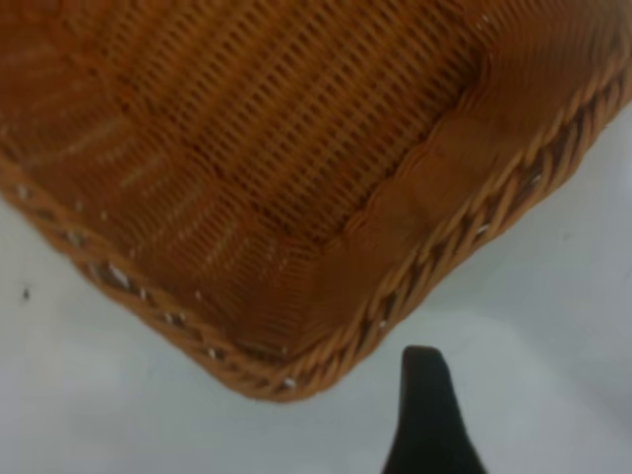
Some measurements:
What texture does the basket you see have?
A woven, wicker-like texture.
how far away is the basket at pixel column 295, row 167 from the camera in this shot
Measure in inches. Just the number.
11
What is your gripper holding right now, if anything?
My gripper doesn't appear to be holding anything.
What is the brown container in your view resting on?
A pale, whitish surface.
